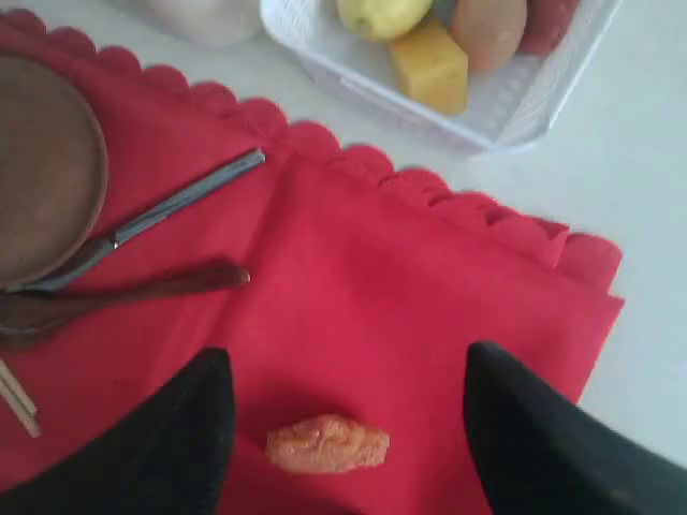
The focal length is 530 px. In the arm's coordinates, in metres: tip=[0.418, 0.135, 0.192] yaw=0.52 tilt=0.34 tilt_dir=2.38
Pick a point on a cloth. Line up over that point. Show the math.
Cloth: pixel (377, 279)
Going straight down, the gripper lands at: (370, 282)
Gap right in the image ≈ 0.004 m
Gap up in the image ≈ 0.001 m
Image right, in the arm's axes = (cos(yaw), sin(yaw)) = (cos(0.52), sin(0.52)) = (0.868, 0.497)
Image up, in the arm's axes = (-sin(yaw), cos(yaw)) = (-0.497, 0.868)
Move = gap right × image right + gap up × image up = 0.004 × (0.868, 0.497) + 0.001 × (-0.497, 0.868) = (0.003, 0.003) m
Goal = tip + move = (0.418, 0.135) + (0.003, 0.003) = (0.421, 0.138) m
Distance to move = √(0.003² + 0.003²) = 0.004 m
Lined up before the move (within 0.02 m)? 0.004 < 0.02, so yes
